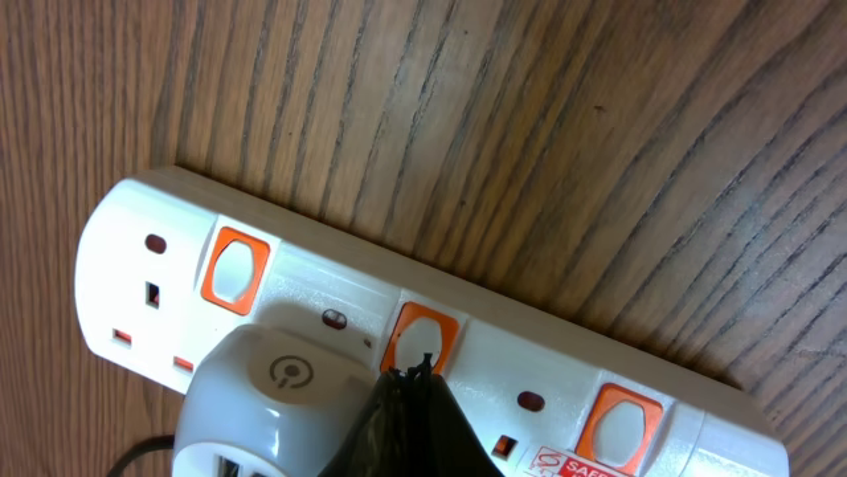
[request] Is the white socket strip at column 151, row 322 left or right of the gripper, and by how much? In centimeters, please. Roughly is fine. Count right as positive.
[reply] -8
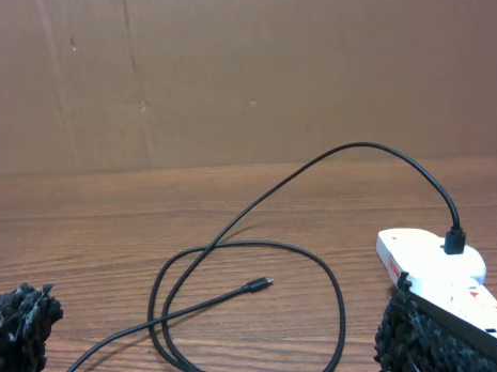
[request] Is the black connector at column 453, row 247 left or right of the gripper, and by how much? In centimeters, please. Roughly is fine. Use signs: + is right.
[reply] 19
